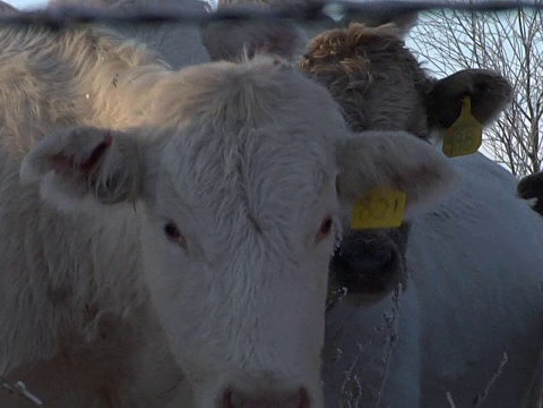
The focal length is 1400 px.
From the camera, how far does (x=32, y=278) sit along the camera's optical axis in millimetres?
4695

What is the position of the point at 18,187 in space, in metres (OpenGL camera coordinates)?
(-0.85, 0.06, -4.74)

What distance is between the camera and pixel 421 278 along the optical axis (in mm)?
6199

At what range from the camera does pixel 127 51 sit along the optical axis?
4.92m

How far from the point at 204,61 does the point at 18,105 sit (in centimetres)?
92

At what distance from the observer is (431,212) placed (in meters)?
6.68

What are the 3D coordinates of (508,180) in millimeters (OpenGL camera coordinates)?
(1368, 134, -8109)

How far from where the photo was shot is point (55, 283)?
15.5 ft

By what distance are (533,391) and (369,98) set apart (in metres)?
2.28

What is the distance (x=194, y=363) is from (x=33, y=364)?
2.52 feet

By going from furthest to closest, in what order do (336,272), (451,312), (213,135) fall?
1. (451,312)
2. (336,272)
3. (213,135)

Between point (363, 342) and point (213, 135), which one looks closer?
point (213, 135)

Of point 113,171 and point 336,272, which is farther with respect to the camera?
point 336,272

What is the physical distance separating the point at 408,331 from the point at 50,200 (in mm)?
2022

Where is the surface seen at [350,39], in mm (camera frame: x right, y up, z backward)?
(341, 714, -6092)

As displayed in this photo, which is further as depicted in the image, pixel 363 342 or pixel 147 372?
pixel 363 342

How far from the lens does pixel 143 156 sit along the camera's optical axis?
4.29 m

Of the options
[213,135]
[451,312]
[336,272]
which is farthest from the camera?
[451,312]

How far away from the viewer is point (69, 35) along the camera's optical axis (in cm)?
504

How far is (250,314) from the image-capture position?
3906mm

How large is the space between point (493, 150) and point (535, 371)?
4.77 m

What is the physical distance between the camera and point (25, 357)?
462 cm

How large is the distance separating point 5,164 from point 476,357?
2.63m
